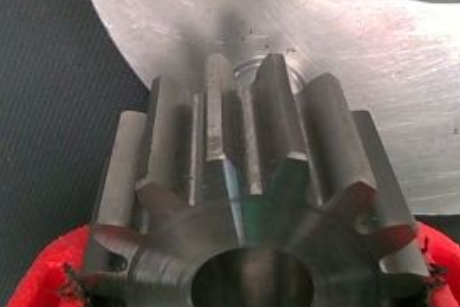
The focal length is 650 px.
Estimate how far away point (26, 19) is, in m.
0.128
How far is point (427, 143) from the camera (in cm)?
12.1
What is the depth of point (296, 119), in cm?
7.9
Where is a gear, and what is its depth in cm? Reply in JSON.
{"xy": [252, 250], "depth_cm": 8.1}
